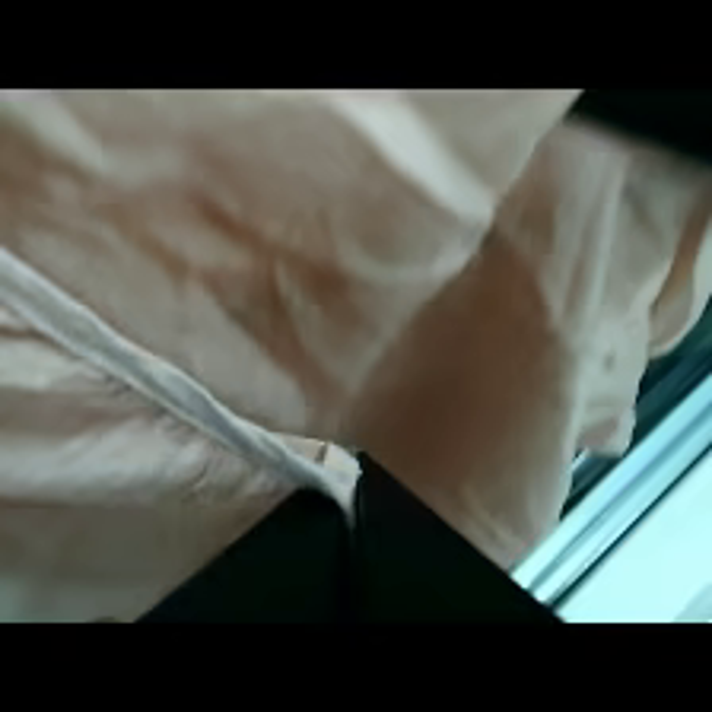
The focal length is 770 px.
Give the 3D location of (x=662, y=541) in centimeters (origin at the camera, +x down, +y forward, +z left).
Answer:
(11.8, 51.9, -22.5)

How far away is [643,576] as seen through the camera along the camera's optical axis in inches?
20.08

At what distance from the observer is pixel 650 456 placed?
0.54 metres

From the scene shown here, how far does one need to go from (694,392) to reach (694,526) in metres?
0.10

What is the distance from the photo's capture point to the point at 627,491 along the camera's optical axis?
52.9cm

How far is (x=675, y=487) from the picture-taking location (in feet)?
1.74

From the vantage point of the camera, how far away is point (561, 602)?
50.2cm

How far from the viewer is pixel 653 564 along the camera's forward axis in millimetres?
513

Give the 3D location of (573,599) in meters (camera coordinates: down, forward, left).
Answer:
(0.152, 0.504, -0.159)

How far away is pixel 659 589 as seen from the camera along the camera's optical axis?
507 millimetres

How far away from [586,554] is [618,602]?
0.116ft

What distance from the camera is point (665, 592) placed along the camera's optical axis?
50.6cm

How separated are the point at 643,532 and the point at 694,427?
8.6 cm

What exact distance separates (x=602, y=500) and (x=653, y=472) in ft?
0.14

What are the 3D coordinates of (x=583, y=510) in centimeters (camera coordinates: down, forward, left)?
(9.7, 52.3, -17.2)

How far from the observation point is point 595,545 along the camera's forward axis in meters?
0.52
